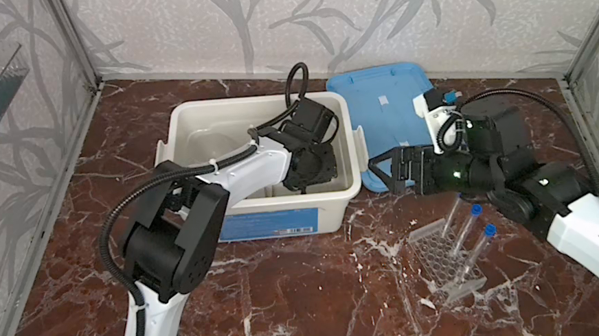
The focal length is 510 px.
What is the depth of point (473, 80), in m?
1.235
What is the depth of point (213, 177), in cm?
59.4
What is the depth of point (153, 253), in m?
0.557
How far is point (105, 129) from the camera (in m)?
1.143
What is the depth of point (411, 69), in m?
1.251
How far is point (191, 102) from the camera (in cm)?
95.3
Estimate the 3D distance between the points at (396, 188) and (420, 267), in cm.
30.9
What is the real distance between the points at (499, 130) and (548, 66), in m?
0.800
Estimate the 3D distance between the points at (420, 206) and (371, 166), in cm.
30.7
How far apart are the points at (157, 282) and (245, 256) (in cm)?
37.4
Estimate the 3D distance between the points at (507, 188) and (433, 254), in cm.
37.9
